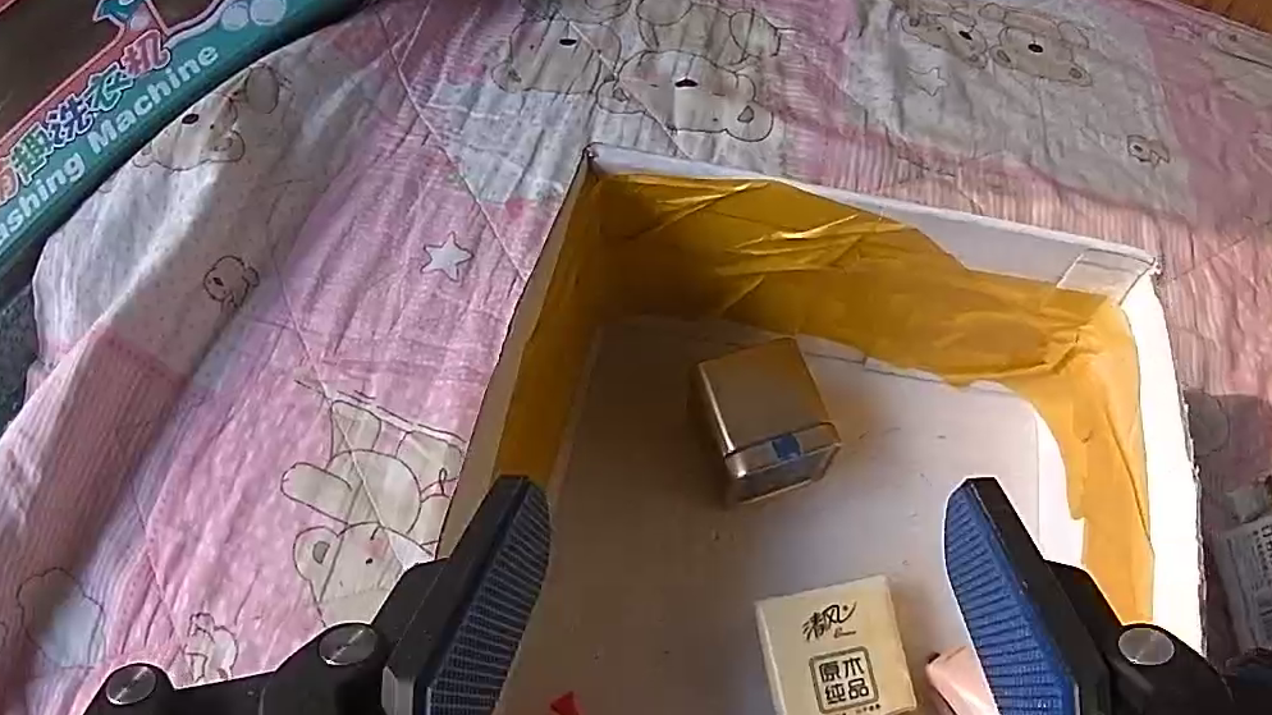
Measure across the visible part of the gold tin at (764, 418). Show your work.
Physical size ≈ 4.6 cm
Opposite edges: (711, 436), (821, 400)
Apparent size = √((821 - 711)² + (436 - 400)²) = 116 px
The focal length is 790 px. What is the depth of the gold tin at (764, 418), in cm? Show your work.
Depth = focal length × physical size / apparent size = 790 × 4.6 / 116 = 31.3 cm
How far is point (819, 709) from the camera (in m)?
0.262
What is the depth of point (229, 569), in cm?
28.4
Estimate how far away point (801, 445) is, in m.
0.301
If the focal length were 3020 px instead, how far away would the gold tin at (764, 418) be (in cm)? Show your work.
Depth = focal length × physical size / apparent size = 3020 × 4.6 / 116 = 119.8 cm
